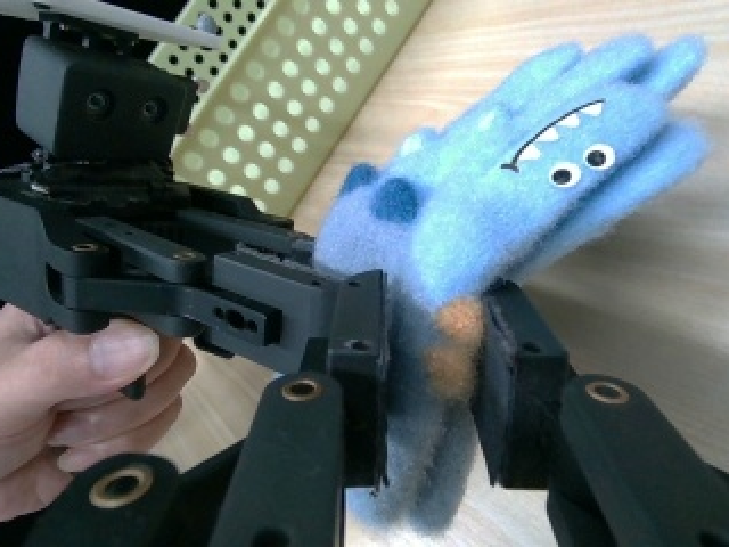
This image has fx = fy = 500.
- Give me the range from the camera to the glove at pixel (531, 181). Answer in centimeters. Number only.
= 8.6
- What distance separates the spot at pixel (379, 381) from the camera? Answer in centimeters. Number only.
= 7.1
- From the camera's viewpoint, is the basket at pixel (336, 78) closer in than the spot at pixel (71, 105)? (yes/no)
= No
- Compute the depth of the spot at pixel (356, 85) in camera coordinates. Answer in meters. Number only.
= 0.309
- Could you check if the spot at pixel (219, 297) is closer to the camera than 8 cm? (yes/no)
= No
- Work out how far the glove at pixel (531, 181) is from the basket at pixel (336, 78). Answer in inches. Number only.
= 9.5
